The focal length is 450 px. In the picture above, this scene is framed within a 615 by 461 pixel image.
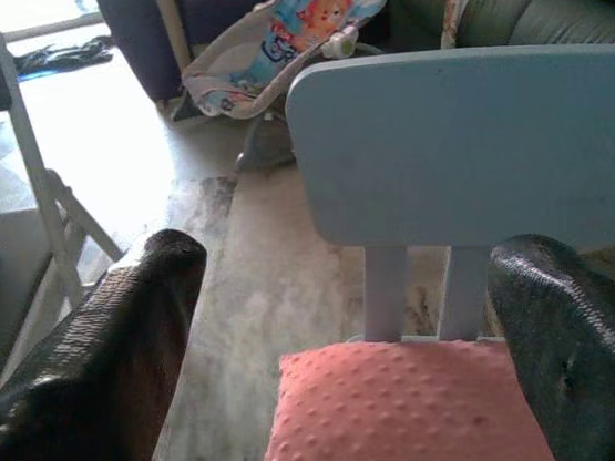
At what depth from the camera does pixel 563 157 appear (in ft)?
1.289

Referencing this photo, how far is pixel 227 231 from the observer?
114.2cm

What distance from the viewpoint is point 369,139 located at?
401 millimetres

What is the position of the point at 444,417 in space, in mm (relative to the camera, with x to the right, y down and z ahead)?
(128, 173, 417)

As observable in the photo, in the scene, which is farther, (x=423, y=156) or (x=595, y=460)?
(x=423, y=156)

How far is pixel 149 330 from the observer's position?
7.2cm

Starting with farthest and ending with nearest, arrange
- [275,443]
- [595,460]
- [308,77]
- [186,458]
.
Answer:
[186,458], [275,443], [308,77], [595,460]

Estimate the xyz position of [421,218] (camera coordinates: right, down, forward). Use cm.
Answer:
(11.2, -1.1, 44.3)

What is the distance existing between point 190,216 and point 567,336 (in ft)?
3.853

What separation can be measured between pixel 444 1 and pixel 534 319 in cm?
129.0

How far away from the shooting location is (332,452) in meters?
0.410

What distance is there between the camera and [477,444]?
1.311ft

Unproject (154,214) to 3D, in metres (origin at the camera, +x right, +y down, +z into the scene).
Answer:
(-0.405, -0.042, 1.211)

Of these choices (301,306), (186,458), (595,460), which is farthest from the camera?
(301,306)

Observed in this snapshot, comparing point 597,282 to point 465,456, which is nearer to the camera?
point 597,282

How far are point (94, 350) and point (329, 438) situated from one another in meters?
0.402

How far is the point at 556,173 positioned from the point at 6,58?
599mm

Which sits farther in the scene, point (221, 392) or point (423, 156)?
point (221, 392)

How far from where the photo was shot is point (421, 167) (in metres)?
0.411

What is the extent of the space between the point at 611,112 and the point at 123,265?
1.363 ft

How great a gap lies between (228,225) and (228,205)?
73 millimetres

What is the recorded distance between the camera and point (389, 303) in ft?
1.685

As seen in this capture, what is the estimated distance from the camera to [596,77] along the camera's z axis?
35.4 centimetres
